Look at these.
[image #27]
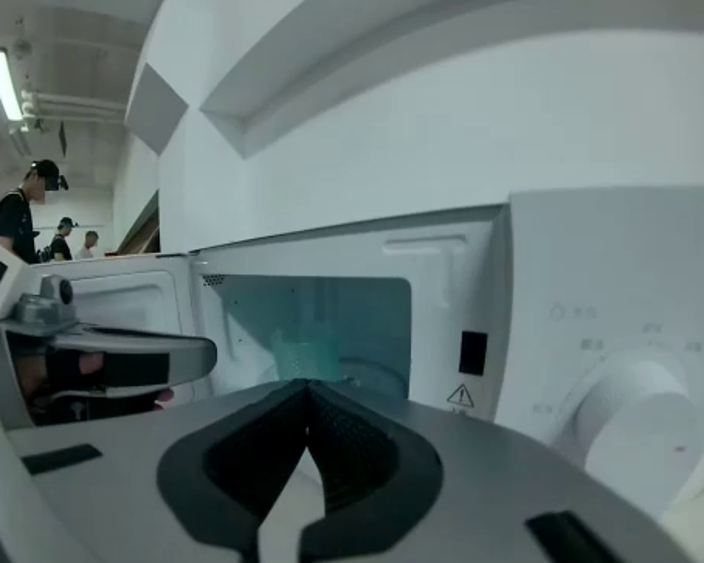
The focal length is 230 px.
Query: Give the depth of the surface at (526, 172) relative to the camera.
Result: ~29cm
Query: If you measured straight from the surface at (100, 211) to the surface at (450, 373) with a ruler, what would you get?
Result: ~581cm
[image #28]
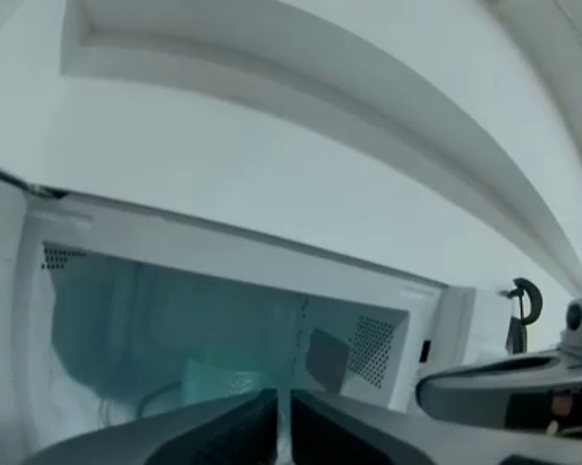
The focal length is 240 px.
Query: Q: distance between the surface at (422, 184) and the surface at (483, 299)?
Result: ~52cm
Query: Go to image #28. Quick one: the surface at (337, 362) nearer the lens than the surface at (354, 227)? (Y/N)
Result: Y
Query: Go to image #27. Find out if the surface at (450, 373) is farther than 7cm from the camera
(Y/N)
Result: Y
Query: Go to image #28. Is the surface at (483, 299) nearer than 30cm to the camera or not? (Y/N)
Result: Y
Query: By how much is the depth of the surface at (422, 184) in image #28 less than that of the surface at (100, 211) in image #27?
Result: 227cm
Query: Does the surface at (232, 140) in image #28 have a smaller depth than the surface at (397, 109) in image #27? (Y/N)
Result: N
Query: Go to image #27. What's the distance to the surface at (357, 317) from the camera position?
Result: ~46cm
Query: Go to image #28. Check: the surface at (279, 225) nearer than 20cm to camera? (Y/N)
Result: N
